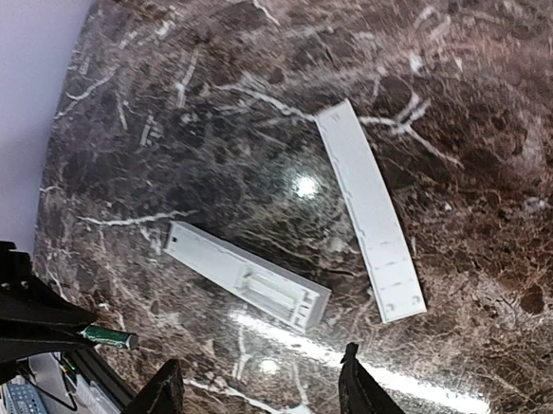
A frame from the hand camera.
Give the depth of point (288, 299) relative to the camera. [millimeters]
211 millimeters
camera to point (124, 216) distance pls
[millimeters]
362 millimeters
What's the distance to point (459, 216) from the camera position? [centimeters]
17.4 centimeters
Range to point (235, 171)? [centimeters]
27.1 centimeters
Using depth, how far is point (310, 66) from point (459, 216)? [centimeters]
15.7 centimeters
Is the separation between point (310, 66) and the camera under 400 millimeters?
Yes
